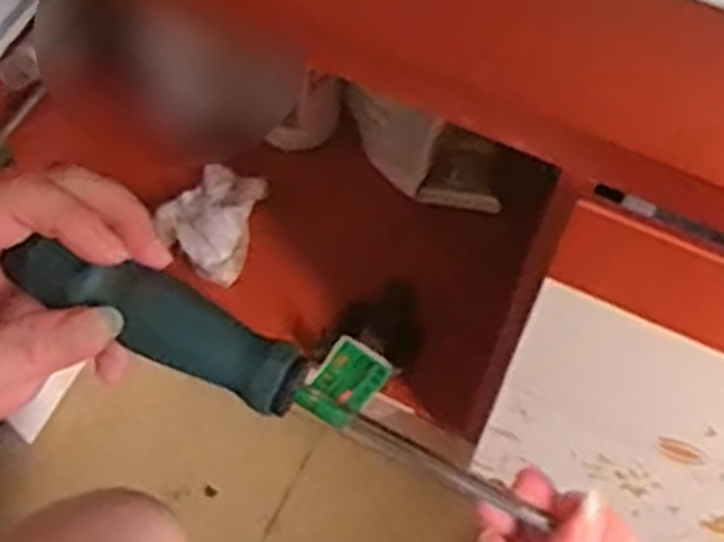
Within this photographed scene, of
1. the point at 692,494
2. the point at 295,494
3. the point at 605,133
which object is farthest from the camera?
the point at 295,494

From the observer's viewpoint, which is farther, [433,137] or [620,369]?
[433,137]

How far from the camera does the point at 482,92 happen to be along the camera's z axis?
311mm

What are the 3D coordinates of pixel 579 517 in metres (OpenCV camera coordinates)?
(0.069, 0.079, 0.308)

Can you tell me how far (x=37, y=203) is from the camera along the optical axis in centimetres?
32.4

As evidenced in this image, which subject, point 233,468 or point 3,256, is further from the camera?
point 233,468

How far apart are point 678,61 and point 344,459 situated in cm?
82.6

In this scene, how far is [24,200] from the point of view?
322 mm

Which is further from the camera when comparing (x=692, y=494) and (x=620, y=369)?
(x=692, y=494)

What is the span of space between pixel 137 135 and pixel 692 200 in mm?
500

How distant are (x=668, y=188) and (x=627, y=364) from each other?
97 mm

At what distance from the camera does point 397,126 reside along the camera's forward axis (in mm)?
629

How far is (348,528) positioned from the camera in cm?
98.5

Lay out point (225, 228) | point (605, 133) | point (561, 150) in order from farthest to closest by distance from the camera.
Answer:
point (225, 228) > point (561, 150) > point (605, 133)

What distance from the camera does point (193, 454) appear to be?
103.1 cm

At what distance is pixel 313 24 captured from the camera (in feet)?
1.04

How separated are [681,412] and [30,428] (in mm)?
795

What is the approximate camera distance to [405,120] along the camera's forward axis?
2.058 ft

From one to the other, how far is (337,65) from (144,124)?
0.41 m

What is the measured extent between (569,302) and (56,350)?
183 millimetres

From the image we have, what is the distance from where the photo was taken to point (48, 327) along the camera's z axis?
1.058 feet

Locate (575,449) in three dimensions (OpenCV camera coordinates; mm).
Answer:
(106, 89, 478)

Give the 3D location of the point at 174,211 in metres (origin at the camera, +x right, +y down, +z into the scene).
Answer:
(-0.122, -0.039, 0.625)
